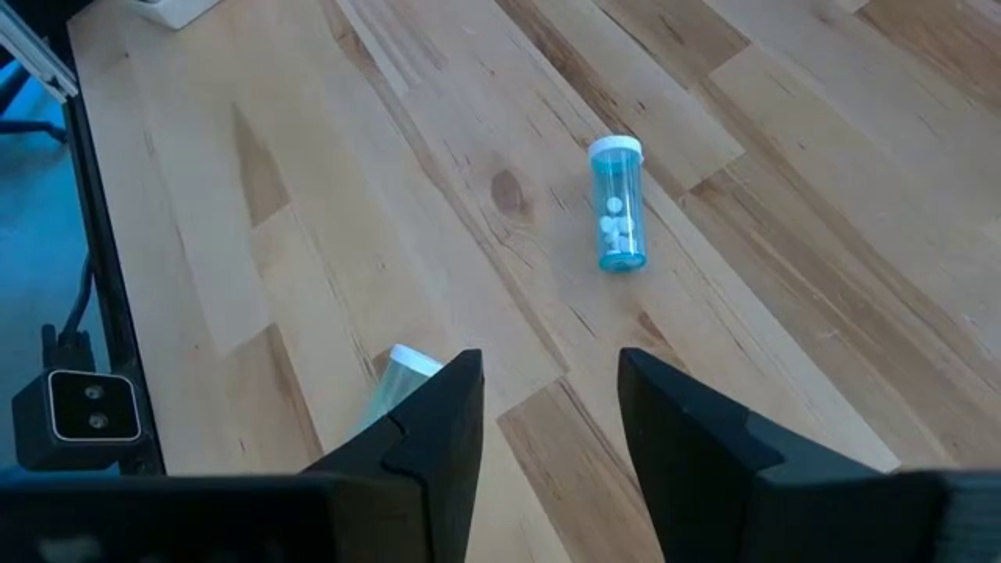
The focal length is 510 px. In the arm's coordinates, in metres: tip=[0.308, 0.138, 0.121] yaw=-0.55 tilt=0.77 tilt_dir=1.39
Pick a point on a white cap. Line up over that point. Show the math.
White cap: at (617, 141)
Spot straight below the gripper: (630, 418)
Offset right in the picture ≈ 0.006 m (measured parallel to the ground, though from here the point appears left of the landing spot)
Offset up in the picture ≈ 0.127 m
Picture right, in the arm's axes = (cos(yaw), sin(yaw)) = (cos(-0.55), sin(-0.55)) = (0.853, -0.523)
Picture up, in the arm's axes = (-sin(yaw), cos(yaw)) = (0.523, 0.853)
Move = offset right × picture right + offset up × picture up = 0.006 × (0.853, -0.523) + 0.127 × (0.523, 0.853) = (0.072, 0.105) m
New position = tip + move = (0.308, 0.138) + (0.072, 0.105) = (0.380, 0.243) m
Length of the move = √(0.072² + 0.105²) = 0.127 m
Lined up before the move (within 0.02 m)? 0.127 ≥ 0.02, so no
